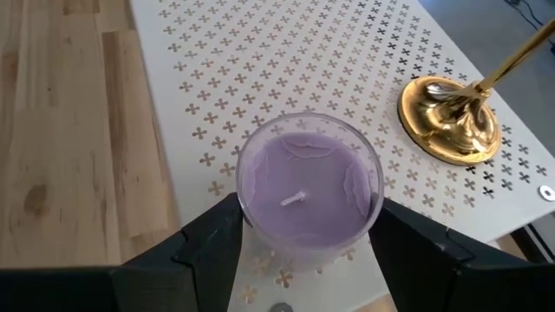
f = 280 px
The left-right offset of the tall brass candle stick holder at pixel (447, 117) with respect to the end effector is 8.7cm to the right.
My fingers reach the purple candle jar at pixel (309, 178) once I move 0.1cm to the left, 1.2cm up and 0.2cm back.
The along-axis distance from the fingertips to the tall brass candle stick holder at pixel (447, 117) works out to 6.8cm.
